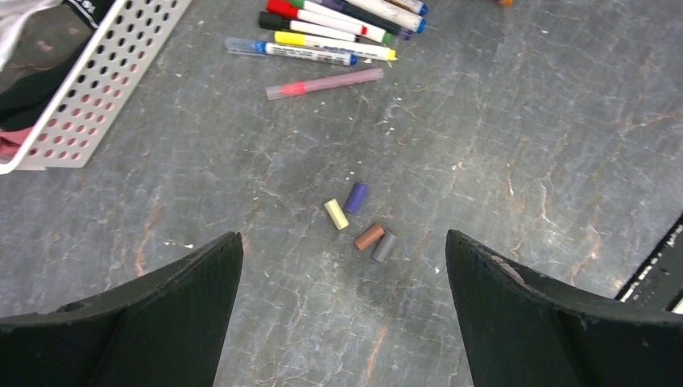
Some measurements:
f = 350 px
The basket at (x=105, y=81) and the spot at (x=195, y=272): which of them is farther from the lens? basket at (x=105, y=81)
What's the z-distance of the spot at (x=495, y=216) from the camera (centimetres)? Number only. 35.4
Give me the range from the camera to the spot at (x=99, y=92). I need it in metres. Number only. 0.315
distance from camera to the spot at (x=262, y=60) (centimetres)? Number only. 35.9
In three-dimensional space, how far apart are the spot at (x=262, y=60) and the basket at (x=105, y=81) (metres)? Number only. 0.145
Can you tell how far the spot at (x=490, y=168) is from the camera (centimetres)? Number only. 35.5
